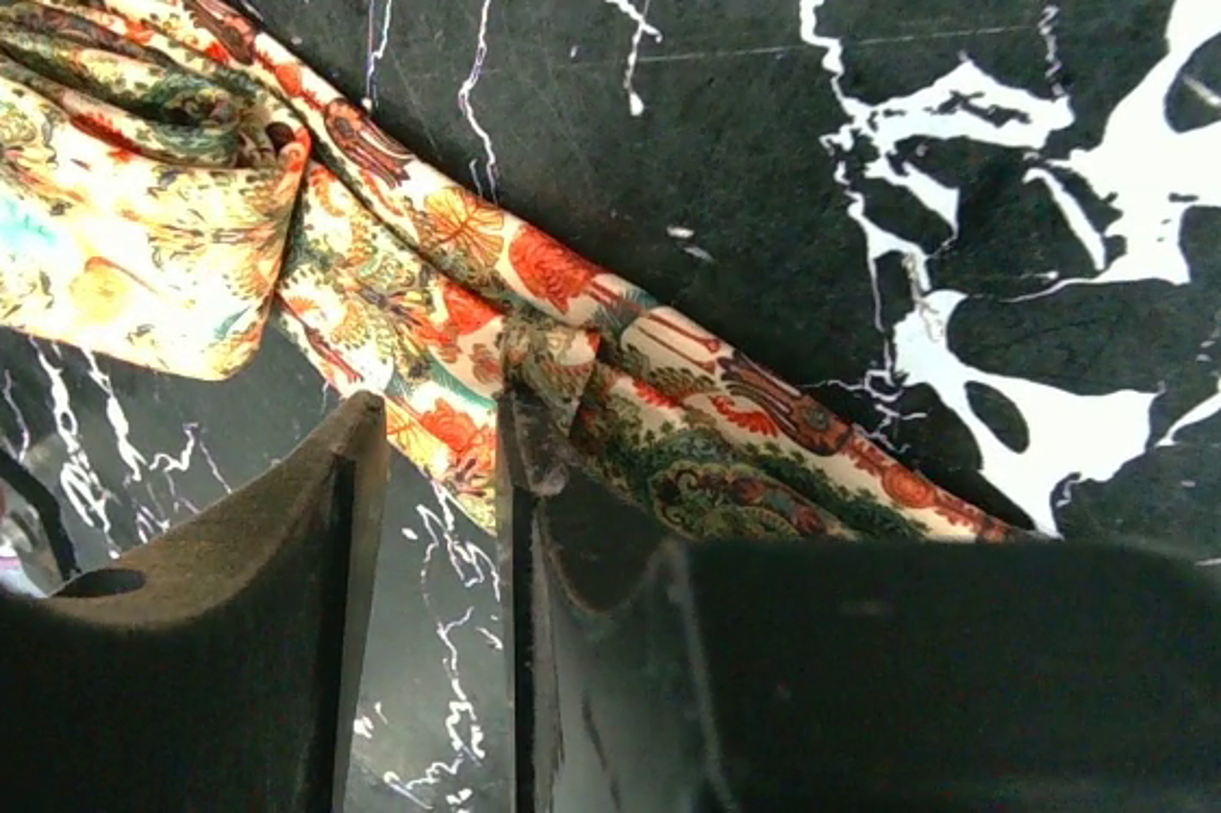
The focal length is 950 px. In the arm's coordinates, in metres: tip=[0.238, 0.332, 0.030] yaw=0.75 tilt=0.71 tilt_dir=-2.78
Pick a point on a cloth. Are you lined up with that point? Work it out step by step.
Cloth: pixel (209, 205)
Where the gripper would land if lowered vertically: (451, 398)
Error right in the image ≈ -0.032 m
Error up in the image ≈ 0.031 m
Image right, in the arm's axes = (cos(yaw), sin(yaw)) = (cos(0.75), sin(0.75)) = (0.732, 0.682)
Image up, in the arm's axes = (-sin(yaw), cos(yaw)) = (-0.682, 0.732)
Move = error right · image right + error up · image up = -0.032 · (0.732, 0.682) + 0.031 · (-0.682, 0.732) = (-0.045, 0.001) m
New position = tip + move = (0.238, 0.332) + (-0.045, 0.001) = (0.193, 0.333) m
Distance to move = √((-0.045)² + 0.001²) = 0.045 m
Lined up (within 0.02 m)? 0.045 ≥ 0.02, so no
